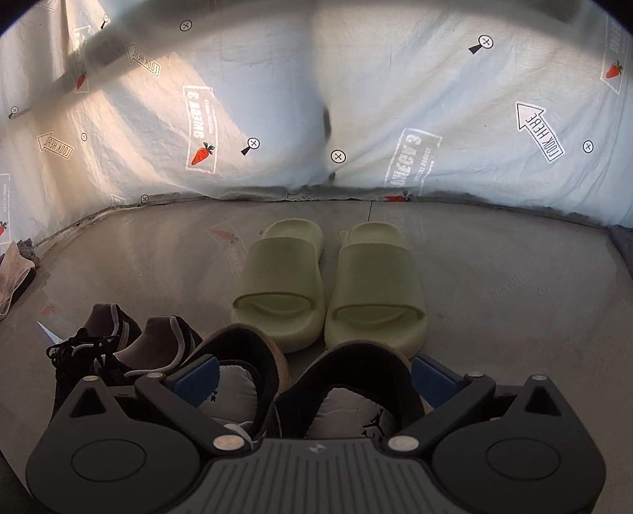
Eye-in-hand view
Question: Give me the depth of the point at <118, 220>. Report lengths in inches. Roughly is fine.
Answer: 27 inches

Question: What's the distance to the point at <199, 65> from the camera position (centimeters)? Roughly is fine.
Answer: 44 centimeters

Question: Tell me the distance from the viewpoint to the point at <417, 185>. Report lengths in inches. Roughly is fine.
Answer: 21 inches

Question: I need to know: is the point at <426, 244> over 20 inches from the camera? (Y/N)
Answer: N

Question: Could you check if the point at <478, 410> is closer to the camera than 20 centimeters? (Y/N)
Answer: Y

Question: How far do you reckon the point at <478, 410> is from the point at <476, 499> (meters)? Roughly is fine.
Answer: 0.04 meters

